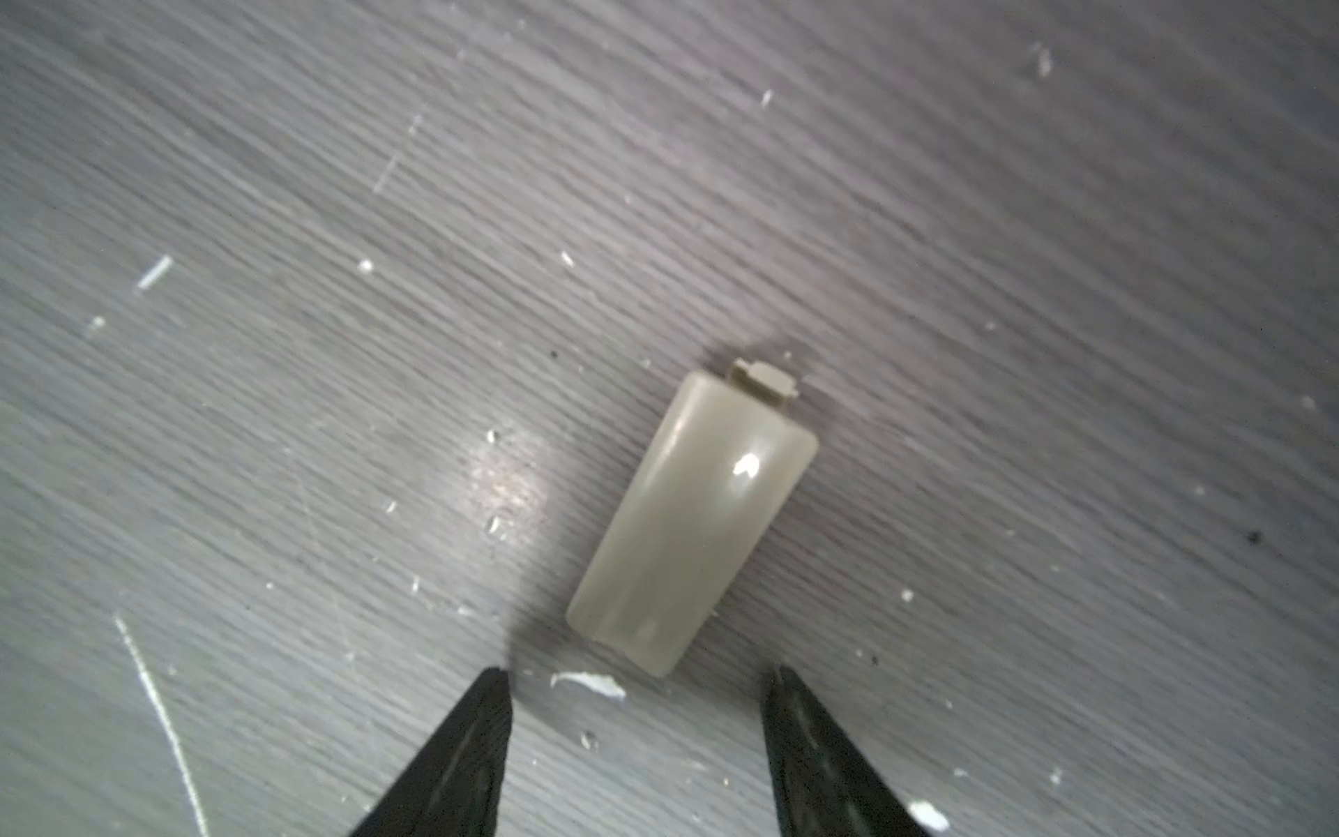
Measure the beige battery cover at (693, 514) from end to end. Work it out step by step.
Physical span: about 6.1 cm
Opposite edges: (618, 648), (776, 369)
Apparent span = sqrt((776 - 618)^2 + (648 - 369)^2) = 321 px
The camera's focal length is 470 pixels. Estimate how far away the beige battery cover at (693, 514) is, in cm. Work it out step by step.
Depth = focal length * physical span / apparent span = 470 * 6.1 / 321 = 8.9 cm
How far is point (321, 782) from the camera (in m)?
0.112
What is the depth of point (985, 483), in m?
0.083
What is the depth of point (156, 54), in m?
0.079
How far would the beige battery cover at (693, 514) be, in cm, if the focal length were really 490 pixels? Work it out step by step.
Depth = focal length * physical span / apparent span = 490 * 6.1 / 321 = 9.3 cm
